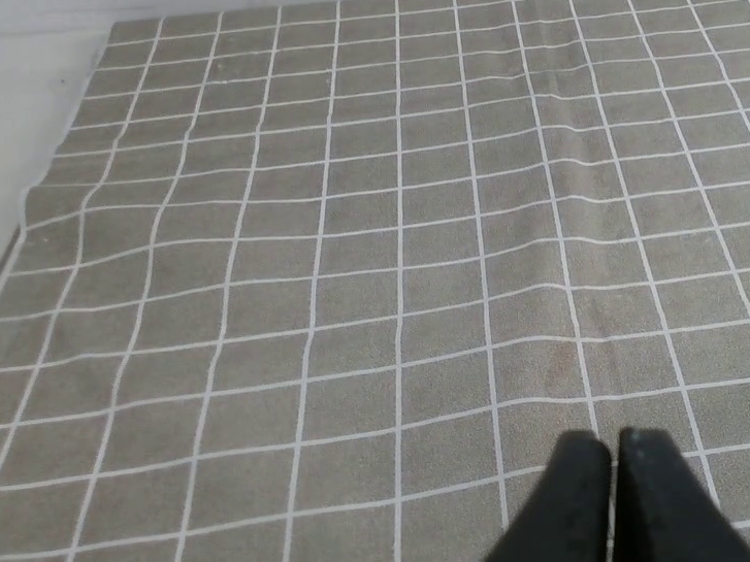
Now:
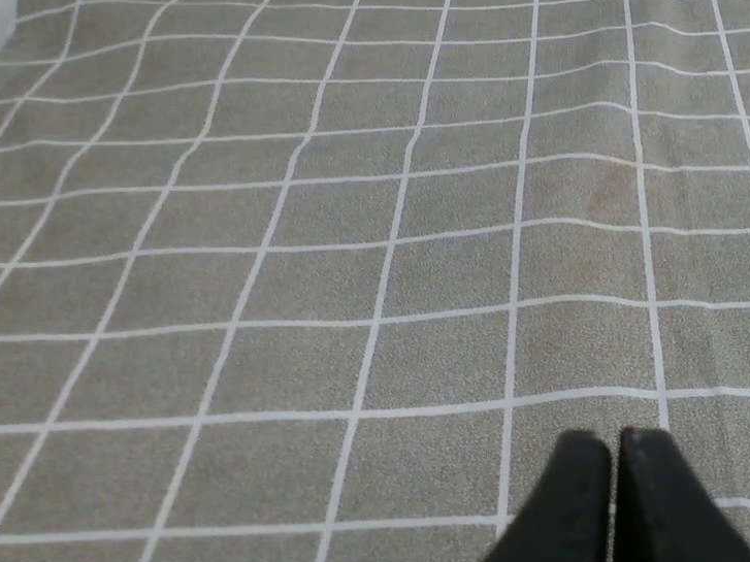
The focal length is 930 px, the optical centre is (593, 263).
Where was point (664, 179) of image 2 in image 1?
[598, 350]
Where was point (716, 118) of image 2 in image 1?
[631, 286]
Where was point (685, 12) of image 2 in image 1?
[596, 179]
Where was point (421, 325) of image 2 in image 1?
[433, 499]
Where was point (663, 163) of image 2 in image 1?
[596, 335]
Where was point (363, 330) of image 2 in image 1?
[390, 508]
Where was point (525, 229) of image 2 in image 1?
[501, 410]
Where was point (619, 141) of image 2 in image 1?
[560, 320]
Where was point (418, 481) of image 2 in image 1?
out of view
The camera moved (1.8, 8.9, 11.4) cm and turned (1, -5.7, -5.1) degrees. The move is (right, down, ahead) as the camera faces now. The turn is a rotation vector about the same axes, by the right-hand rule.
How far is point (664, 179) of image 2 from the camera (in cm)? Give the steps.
Same point in image 1: (598, 350)
Lens distortion: small
Without the rotation = (598, 350) rotated by (-1, 5.7, 5.1) degrees = (682, 371)
Disparity in y = 371 − 179 = 192 px
Pixels from centre = 371 − 263 = 108 px
Depth = (focal length × move down − pixels from centre × move ahead) / disparity = (930 × 8.9 − 108 × 11.4) / 192 = (8277 − 1231.2) / 192 = 7045.8 / 192 = 36.7 cm
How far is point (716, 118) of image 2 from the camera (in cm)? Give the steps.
Same point in image 1: (631, 286)
Lens distortion: small
Without the rotation = (631, 286) rotated by (-1, 5.7, 5.1) degrees = (721, 310)
Disparity in y = 310 − 118 = 192 px
Pixels from centre = 310 − 263 = 47 px
Depth = (focal length × move down − pixels from centre × move ahead) / disparity = (930 × 8.9 − 47 × 11.4) / 192 = (8277 − 535.8) / 192 = 7741.2 / 192 = 40.3 cm
